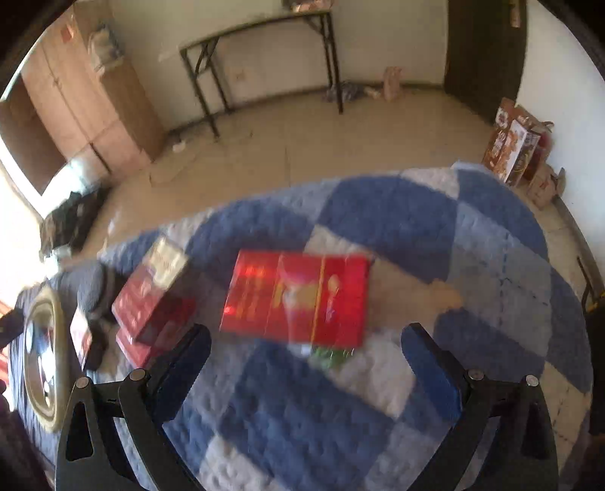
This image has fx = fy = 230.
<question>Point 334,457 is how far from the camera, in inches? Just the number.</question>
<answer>4.5</answer>
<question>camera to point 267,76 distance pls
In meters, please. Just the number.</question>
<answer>1.330</answer>
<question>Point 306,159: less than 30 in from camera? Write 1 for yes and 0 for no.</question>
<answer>0</answer>
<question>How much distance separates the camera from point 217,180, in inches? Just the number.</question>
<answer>44.5</answer>
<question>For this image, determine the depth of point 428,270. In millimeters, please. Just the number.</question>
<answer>158</answer>
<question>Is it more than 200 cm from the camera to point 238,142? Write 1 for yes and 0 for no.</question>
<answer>0</answer>
